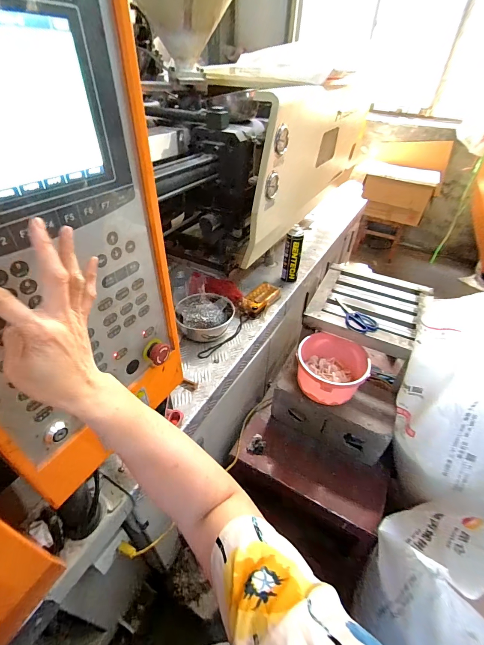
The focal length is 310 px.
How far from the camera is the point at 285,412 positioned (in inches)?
41.51

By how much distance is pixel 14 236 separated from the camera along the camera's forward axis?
0.281 m

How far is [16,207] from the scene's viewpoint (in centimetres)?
27.7

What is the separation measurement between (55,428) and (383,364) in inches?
51.09

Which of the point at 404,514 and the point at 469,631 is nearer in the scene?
the point at 469,631

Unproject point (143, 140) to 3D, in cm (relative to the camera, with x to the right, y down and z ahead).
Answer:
(-11.2, -20.8, 35.2)

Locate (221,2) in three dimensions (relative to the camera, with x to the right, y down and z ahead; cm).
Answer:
(-5.4, -84.5, 81.4)

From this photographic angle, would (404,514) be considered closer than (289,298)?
Yes

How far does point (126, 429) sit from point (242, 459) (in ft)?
2.488

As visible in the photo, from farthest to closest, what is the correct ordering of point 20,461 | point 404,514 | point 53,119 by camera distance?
point 404,514
point 20,461
point 53,119

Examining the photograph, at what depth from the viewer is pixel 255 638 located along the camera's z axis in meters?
0.235

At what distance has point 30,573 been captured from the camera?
0.389m

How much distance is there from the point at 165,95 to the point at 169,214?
1.576 ft

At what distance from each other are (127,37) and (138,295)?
0.925ft

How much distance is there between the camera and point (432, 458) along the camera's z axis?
85.7 centimetres

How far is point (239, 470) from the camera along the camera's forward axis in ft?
3.223

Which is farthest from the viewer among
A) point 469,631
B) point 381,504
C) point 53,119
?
point 381,504

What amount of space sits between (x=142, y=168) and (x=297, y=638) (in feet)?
1.499

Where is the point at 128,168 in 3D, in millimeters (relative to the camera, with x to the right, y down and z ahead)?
(-132, -179, 358)

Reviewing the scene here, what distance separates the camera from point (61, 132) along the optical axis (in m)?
0.291

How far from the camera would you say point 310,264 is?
1276 millimetres

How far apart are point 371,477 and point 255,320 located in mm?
609

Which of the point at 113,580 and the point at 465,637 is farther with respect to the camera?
the point at 113,580
